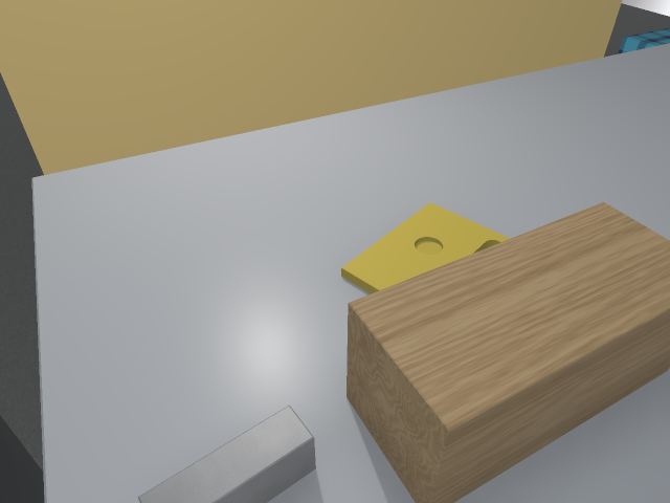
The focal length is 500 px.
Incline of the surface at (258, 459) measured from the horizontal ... 0°
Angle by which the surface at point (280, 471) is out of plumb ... 0°
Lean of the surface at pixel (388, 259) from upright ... 90°
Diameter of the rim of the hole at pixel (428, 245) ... 27 mm
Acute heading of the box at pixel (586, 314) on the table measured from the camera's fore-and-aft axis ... 62°
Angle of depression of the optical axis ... 40°
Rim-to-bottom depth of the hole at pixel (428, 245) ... 4 mm
